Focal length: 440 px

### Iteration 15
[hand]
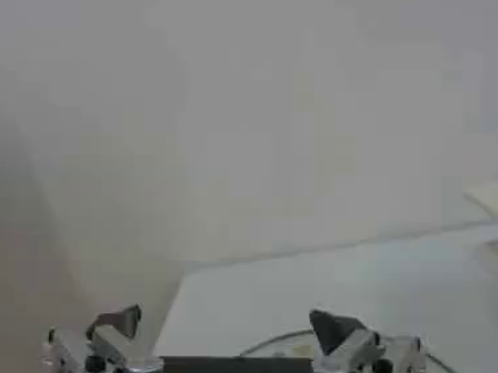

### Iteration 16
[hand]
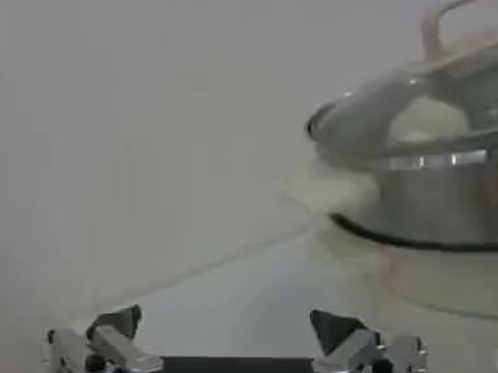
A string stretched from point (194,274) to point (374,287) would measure 36.3 cm.
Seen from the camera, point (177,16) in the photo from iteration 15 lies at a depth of 63.9 cm.
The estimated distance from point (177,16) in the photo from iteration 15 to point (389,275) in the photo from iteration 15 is 47.6 cm.
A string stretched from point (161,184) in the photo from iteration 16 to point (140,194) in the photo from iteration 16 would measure 3.6 cm.
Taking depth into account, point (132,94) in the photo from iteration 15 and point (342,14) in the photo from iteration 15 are 32.7 cm apart.
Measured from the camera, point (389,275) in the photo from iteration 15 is 61.8 cm away.
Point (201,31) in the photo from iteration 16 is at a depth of 60.8 cm.
